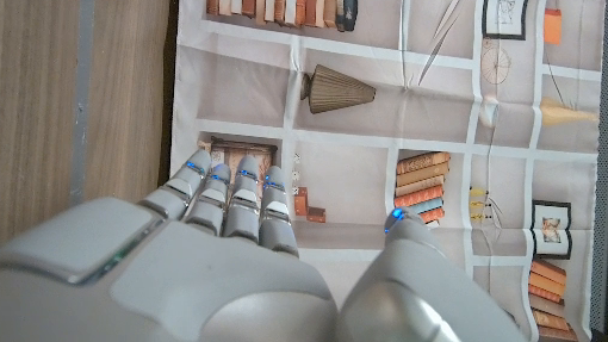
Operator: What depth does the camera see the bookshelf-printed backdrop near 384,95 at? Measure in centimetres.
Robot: 49.3cm
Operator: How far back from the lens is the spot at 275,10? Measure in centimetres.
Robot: 44.0cm
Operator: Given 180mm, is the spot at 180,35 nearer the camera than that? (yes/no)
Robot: No
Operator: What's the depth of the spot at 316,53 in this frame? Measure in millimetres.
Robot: 455mm
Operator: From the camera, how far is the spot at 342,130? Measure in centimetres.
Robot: 48.5cm
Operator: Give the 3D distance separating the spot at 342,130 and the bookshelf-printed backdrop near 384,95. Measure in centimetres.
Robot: 9.5cm
